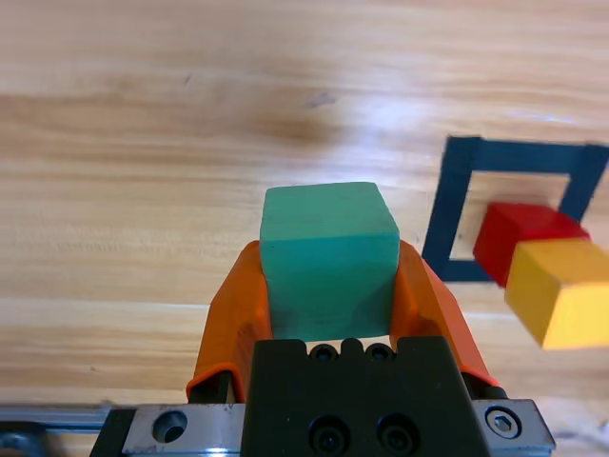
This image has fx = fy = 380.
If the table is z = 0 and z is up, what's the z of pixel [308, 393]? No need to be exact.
168 millimetres
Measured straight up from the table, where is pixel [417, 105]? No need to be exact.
0 millimetres
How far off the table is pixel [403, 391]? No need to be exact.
169 millimetres
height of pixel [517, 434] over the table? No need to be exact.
172 millimetres
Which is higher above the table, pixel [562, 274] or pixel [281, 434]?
pixel [281, 434]
